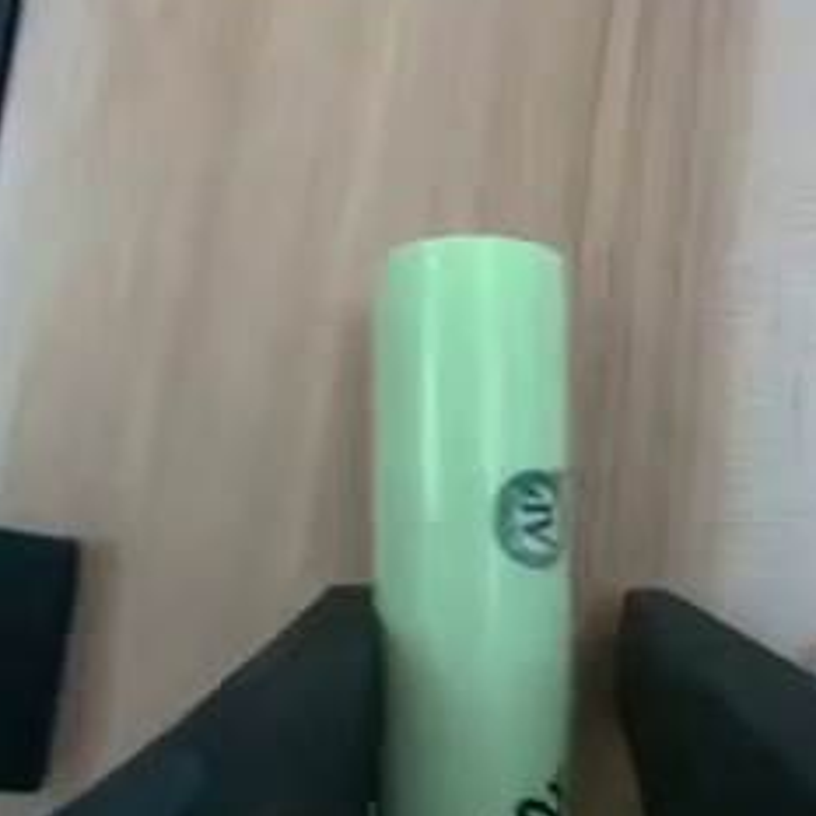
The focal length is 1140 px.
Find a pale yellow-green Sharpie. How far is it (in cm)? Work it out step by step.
Pixel: (478, 544)
Edge pixels: (383, 645), (572, 643)
Size in the image = √((572 - 383)² + (645 - 643)²) = 189 px
Physical size ≈ 1.4 cm
Distance from the camera = focal length · physical size / size in the image = 1140 · 1.4 / 189 = 8.4 cm
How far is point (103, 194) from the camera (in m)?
0.110
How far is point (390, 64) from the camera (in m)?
0.109
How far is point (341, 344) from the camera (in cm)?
10.5
